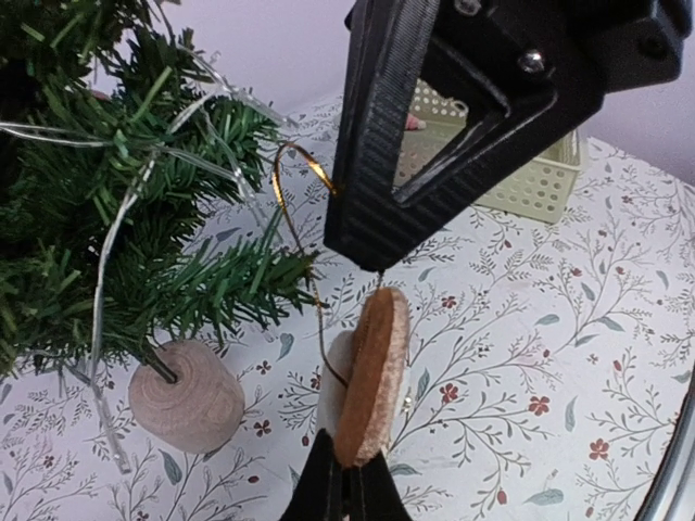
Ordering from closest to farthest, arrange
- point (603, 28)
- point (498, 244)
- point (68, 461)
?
point (603, 28) → point (68, 461) → point (498, 244)

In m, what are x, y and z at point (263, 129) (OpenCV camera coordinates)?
(-0.039, -0.061, 0.169)

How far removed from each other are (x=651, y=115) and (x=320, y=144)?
565 millimetres

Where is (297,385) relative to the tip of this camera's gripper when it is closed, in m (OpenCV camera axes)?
(-0.038, 0.053, 0.192)

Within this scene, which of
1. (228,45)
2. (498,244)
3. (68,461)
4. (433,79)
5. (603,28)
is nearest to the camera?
(603,28)

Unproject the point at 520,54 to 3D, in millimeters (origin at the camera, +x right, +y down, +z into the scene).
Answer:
(42, -47, 72)

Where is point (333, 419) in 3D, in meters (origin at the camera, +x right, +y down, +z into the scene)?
(-0.003, 0.040, 0.085)

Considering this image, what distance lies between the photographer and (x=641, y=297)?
0.952 feet

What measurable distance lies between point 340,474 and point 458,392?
22.1 centimetres

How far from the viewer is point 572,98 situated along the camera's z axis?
7.5cm

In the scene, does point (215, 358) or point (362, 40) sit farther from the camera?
point (215, 358)

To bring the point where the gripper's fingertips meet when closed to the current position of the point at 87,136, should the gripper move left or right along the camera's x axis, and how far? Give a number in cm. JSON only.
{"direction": "left", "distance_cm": 6.7}

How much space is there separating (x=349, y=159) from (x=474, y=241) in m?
0.33

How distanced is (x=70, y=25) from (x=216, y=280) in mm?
95

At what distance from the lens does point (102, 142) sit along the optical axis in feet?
0.26

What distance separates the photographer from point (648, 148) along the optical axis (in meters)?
0.48

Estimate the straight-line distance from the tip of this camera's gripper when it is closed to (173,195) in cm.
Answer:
13.1

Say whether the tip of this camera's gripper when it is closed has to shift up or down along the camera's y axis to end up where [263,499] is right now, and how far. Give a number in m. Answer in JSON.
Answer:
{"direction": "down", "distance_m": 0.123}

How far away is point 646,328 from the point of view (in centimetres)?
26.7

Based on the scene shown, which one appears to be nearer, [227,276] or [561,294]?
[227,276]

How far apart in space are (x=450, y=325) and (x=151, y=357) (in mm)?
237

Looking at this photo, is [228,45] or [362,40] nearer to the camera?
[362,40]

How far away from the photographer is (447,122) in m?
0.55

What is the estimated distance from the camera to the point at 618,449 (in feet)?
0.66

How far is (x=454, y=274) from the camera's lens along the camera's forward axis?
345mm

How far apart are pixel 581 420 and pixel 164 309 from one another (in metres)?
0.29

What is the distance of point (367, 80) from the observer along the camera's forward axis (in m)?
0.07
